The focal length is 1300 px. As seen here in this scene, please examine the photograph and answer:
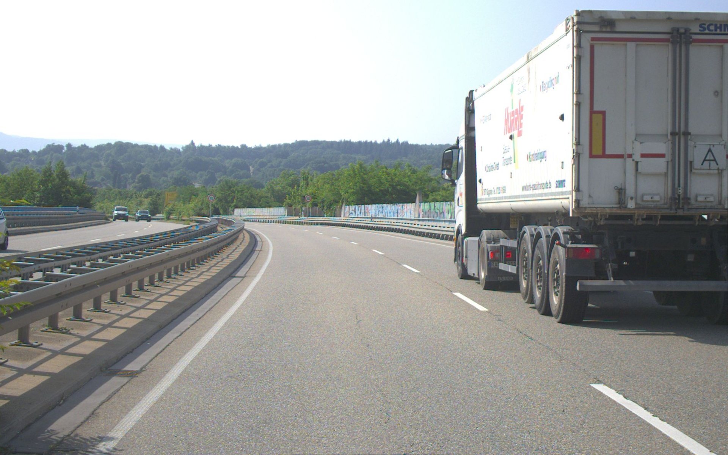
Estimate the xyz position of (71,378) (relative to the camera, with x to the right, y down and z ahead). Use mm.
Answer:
(-2388, 1278, 10709)

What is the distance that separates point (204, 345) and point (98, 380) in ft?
9.93

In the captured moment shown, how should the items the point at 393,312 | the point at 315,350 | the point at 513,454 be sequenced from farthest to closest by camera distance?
the point at 393,312 → the point at 315,350 → the point at 513,454

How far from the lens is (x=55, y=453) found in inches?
316

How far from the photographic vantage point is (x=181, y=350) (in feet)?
44.1

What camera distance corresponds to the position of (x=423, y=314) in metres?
18.2

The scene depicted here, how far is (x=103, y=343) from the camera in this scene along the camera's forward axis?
13.2 m

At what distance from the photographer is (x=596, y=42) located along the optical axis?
1484 cm

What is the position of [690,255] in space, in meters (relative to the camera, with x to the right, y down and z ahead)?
(3.87, 0.39, 15.29)

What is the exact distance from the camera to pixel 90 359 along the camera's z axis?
11.9 m

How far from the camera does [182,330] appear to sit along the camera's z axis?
51.3ft

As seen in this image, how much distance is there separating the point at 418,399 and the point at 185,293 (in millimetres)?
10841

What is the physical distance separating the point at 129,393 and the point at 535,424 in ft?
11.0

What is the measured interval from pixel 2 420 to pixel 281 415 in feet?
6.51

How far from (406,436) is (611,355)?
5196 mm

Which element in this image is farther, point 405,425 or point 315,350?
point 315,350

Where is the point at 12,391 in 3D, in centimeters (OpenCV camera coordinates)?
(-266, 128, 990)

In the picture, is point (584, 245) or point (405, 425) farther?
point (584, 245)

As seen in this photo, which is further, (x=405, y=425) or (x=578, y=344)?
(x=578, y=344)

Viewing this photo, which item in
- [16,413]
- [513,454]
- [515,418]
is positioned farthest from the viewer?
[515,418]

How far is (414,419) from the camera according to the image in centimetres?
933

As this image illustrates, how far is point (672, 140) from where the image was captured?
14.5m

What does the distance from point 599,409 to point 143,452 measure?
3638mm
